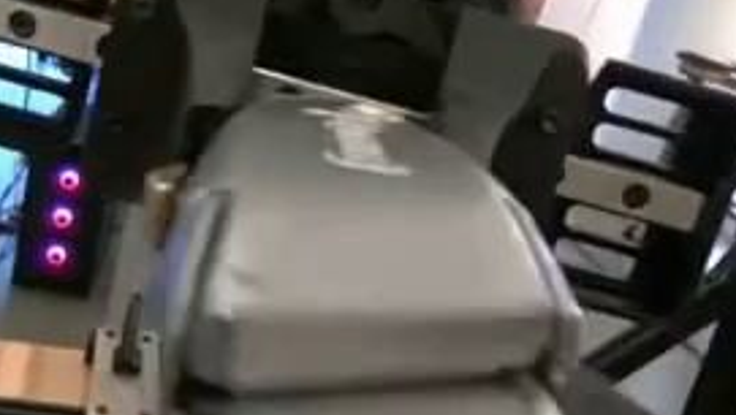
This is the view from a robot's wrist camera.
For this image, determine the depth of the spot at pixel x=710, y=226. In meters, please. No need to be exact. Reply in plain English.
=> Its depth is about 0.2 meters.
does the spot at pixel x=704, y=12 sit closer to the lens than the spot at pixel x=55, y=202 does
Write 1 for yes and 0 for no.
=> 0
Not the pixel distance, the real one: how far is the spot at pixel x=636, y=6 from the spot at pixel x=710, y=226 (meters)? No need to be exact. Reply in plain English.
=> That's roughly 5.0 meters.
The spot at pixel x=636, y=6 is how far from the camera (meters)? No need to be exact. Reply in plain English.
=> The camera is 4.9 meters from the spot at pixel x=636, y=6.
